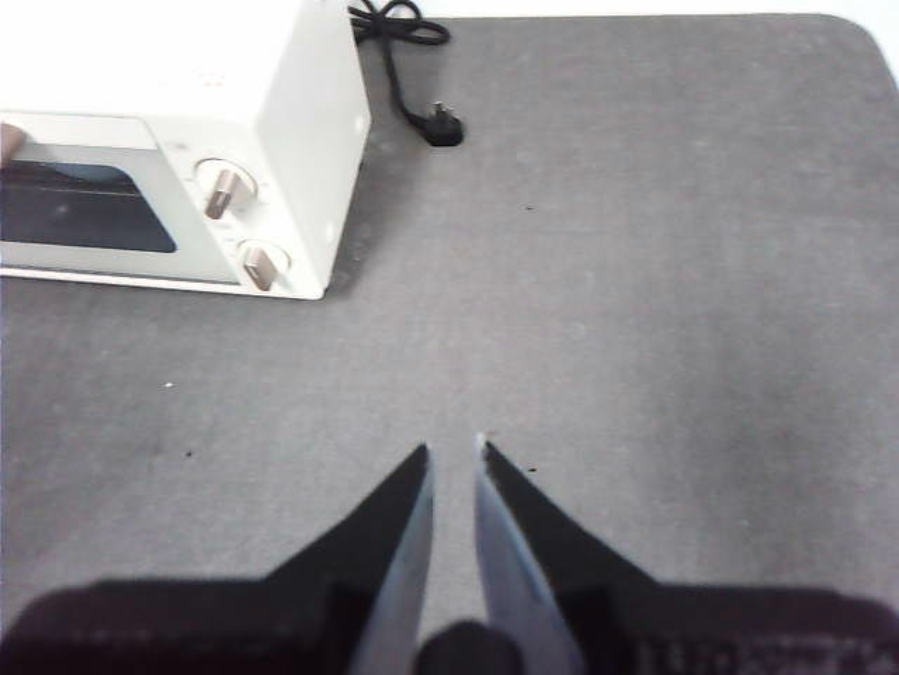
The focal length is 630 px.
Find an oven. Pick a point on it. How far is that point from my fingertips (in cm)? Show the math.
Where the fingertips would meet: pixel (460, 457), depth ≈ 13.4 cm
Oven: pixel (316, 127), depth ≈ 44.3 cm
Ahead = object depth − fingertip depth = 44.3 − 13.4 = 30.9 cm
Right of the fingertips ≈ -10.0 cm
Down from the fingertips ≈ -17.1 cm
Total distance = √(ahead² + right² + down²) = √(30.9² + (-10.0)² + (-17.1)²) = 36.7 cm
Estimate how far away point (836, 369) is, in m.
0.479
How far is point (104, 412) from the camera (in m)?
0.482
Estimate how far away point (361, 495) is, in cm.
44.3
